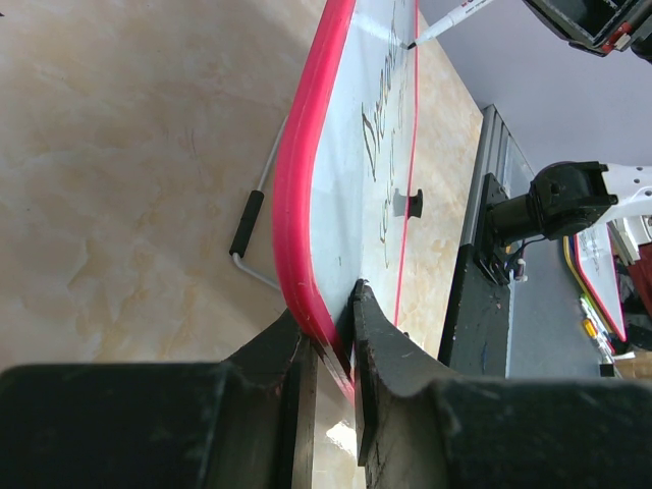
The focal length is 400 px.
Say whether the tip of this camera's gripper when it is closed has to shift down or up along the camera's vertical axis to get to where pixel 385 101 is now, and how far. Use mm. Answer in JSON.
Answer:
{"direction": "up", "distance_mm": 85}

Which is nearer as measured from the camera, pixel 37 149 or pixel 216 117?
pixel 37 149

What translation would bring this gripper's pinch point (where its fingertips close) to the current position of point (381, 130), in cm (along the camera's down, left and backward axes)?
(-7.0, -2.2, -2.9)

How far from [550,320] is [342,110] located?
713mm

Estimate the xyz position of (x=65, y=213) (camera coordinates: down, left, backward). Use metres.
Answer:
(-0.016, 0.134, -0.199)

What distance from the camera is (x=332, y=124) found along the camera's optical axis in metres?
0.094

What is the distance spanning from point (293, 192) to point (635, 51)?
35.3 cm

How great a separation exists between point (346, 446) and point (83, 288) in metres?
0.211

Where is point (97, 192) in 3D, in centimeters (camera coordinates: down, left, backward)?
(-2.9, 12.6, -21.2)

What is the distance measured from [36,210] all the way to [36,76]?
0.238 feet

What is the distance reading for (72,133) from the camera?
0.210 metres

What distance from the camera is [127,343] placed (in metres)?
0.206

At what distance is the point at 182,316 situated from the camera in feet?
0.756

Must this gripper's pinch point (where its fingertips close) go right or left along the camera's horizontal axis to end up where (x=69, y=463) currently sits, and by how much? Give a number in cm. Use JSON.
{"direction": "left", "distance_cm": 2.1}

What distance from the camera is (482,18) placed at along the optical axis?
2.195ft

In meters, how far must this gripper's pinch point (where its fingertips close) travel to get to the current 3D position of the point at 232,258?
0.133

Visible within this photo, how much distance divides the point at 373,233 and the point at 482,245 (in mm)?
406

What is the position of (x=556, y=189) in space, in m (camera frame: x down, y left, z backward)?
(-0.069, -0.284, -0.496)

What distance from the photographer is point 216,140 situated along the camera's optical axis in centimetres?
27.8

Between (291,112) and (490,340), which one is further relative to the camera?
(490,340)

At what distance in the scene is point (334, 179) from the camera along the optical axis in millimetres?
99

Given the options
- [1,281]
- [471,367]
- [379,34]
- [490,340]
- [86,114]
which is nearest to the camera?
[379,34]

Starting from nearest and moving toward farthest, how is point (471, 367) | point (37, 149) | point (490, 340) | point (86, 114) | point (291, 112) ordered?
point (291, 112) → point (37, 149) → point (86, 114) → point (471, 367) → point (490, 340)

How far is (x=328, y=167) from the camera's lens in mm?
92

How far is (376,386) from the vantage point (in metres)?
0.068

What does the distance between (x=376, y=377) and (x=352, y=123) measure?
0.075 m
